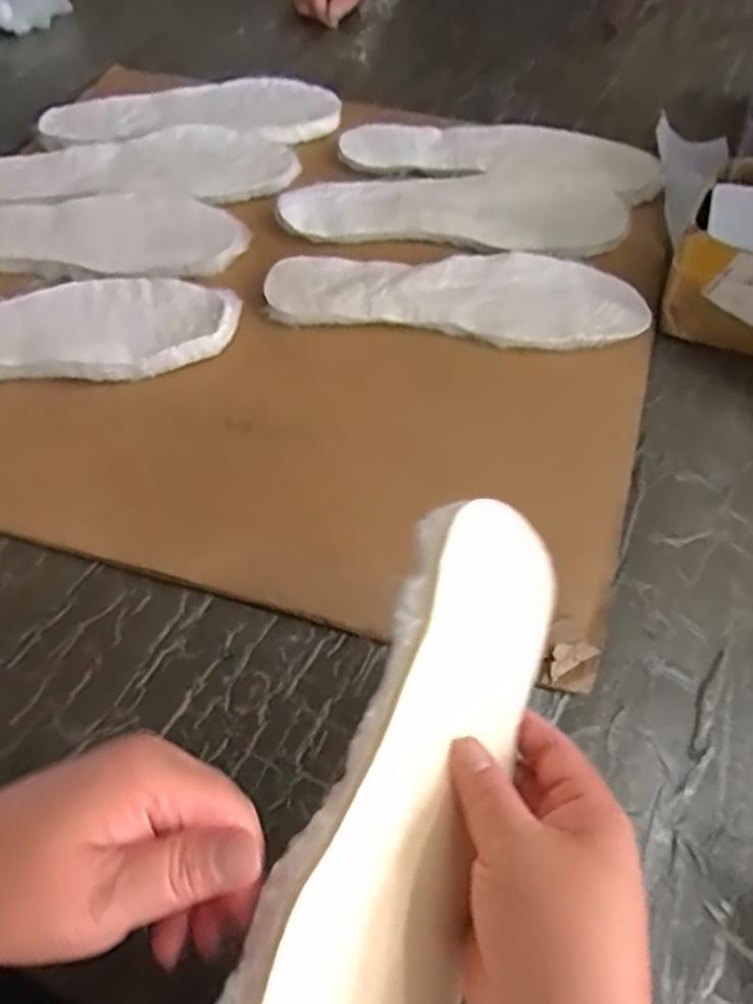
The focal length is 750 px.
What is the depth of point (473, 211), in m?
0.623
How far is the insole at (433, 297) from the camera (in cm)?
57.1
